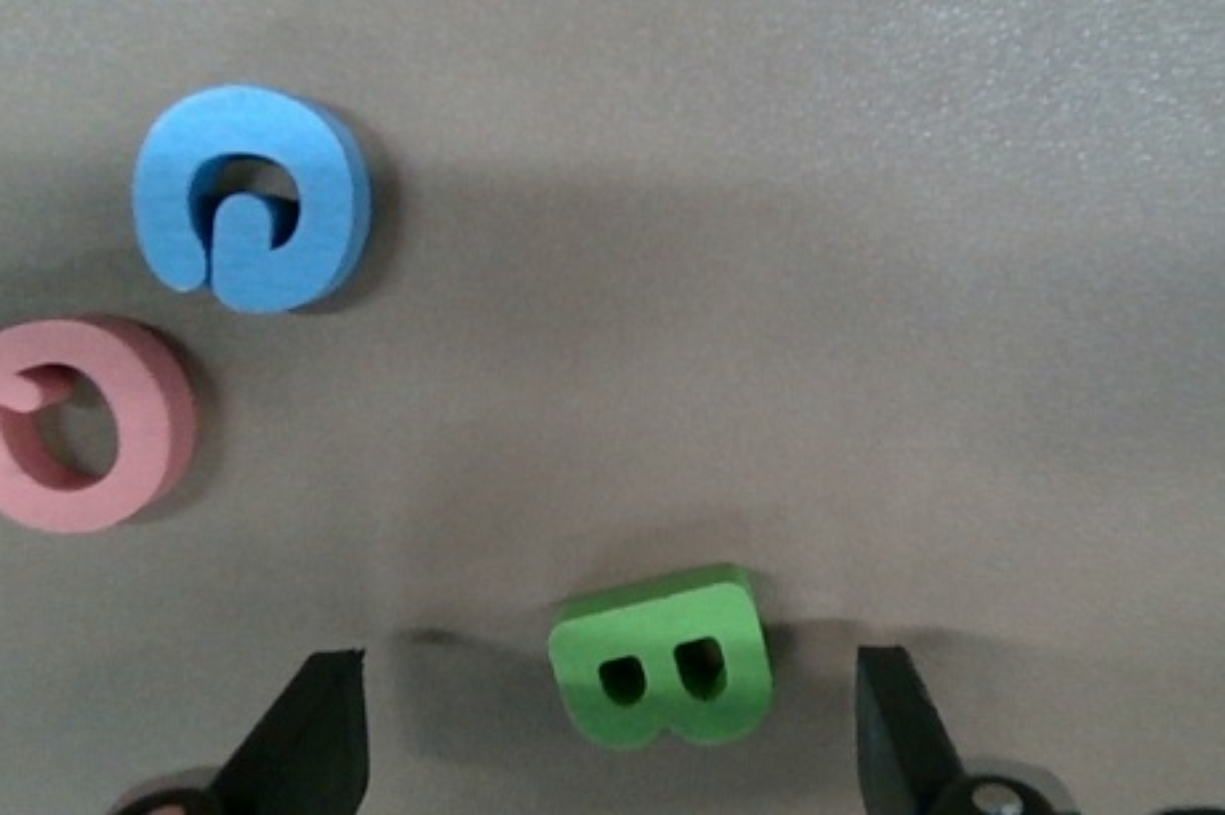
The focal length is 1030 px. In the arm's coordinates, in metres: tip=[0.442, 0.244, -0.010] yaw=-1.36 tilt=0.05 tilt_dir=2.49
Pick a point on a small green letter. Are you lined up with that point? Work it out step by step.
Small green letter: pixel (651, 656)
Spot straight below the gripper: (609, 682)
Gap right in the image ≈ 0.007 m
Gap up in the image ≈ 0.011 m
Image right, in the arm's axes = (cos(yaw), sin(yaw)) = (cos(-1.36), sin(-1.36)) = (0.209, -0.978)
Image up, in the arm's axes = (-sin(yaw), cos(yaw)) = (0.978, 0.209)
Move = gap right * image right + gap up * image up = 0.007 * (0.209, -0.978) + 0.011 * (0.978, 0.209) = (0.012, -0.005) m
Goal = tip + move = (0.442, 0.244) + (0.012, -0.005) = (0.454, 0.239) m
Length of the move = sqrt(0.012^2 + (-0.005)^2) = 0.013 m
Lined up (within 0.02 m)? 0.013 < 0.02, so yes
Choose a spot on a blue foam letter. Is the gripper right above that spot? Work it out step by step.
Blue foam letter: pixel (264, 251)
Spot straight below the gripper: (609, 682)
Gap right in the image ≈ -0.044 m
Gap up in the image ≈ 0.071 m
Image right, in the arm's axes = (cos(yaw), sin(yaw)) = (cos(-1.36), sin(-1.36)) = (0.209, -0.978)
Image up, in the arm's axes = (-sin(yaw), cos(yaw)) = (0.978, 0.209)
Move = gap right * image right + gap up * image up = -0.044 * (0.209, -0.978) + 0.071 * (0.978, 0.209) = (0.060, 0.058) m
Goal = tip + move = (0.442, 0.244) + (0.060, 0.058) = (0.502, 0.302) m
Length of the move = sqrt(0.060^2 + 0.058^2) = 0.083 m
Lined up (within 0.02 m)? 0.083 >= 0.02, so no
